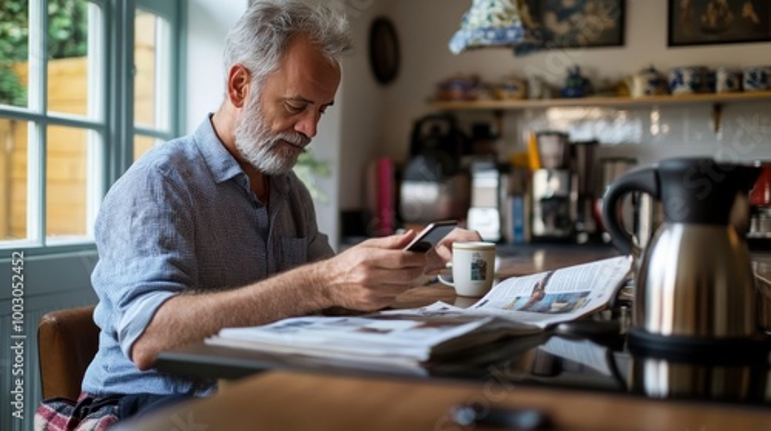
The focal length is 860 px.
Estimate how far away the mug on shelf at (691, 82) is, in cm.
397.3
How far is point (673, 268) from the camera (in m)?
0.98
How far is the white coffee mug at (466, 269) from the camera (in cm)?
158.3
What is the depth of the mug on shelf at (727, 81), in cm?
393.4
